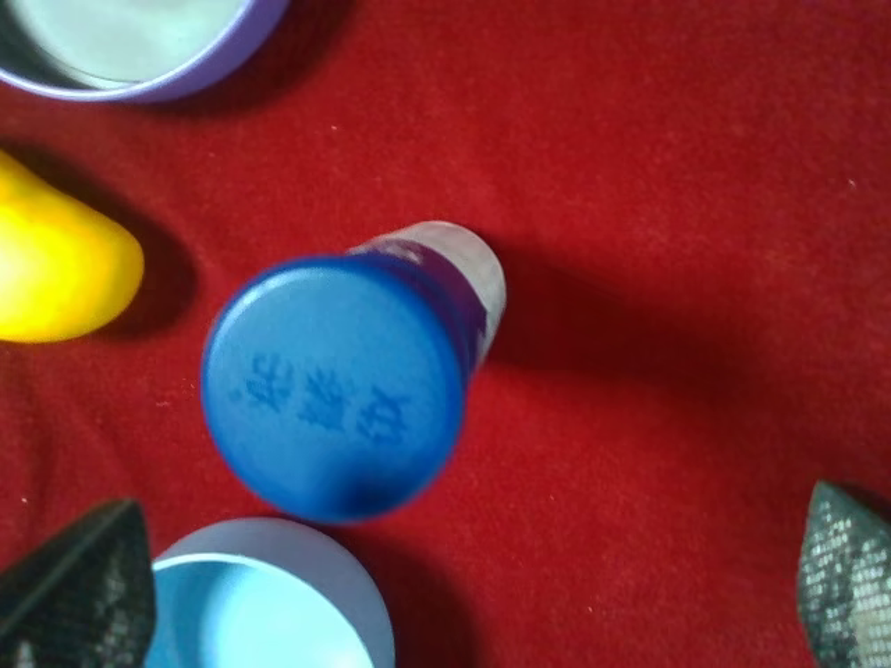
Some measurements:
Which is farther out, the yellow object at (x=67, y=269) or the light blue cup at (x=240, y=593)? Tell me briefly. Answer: I'd go with the light blue cup.
